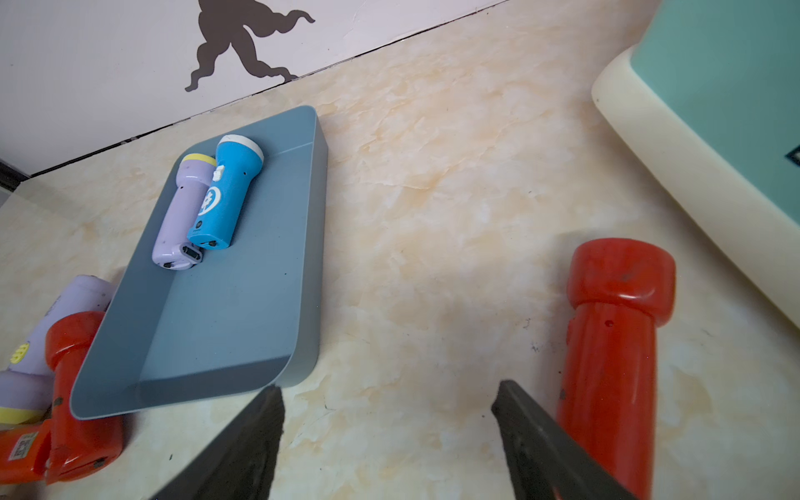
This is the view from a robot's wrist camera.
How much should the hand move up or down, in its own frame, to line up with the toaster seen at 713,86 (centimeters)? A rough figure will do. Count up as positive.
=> 9
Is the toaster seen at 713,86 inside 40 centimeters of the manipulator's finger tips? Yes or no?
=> Yes.
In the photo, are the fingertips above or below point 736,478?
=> Above.
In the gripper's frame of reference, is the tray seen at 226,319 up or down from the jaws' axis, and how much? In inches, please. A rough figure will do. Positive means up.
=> -3
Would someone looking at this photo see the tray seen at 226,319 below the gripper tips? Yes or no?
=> No.
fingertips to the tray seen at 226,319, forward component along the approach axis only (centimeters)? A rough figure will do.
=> 13
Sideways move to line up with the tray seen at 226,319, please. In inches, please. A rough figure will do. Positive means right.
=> -6
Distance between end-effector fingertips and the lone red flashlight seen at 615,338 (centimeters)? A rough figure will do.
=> 12
